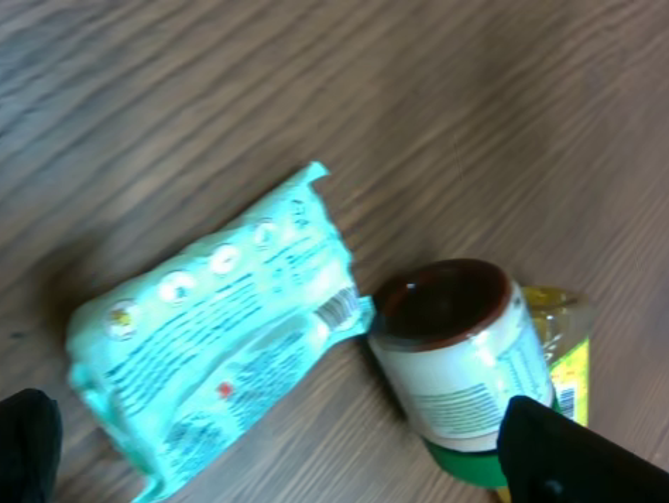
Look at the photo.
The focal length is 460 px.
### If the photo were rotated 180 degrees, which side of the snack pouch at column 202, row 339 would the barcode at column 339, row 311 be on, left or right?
Left.

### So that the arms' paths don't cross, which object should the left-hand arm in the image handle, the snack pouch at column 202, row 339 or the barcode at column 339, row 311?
The snack pouch.

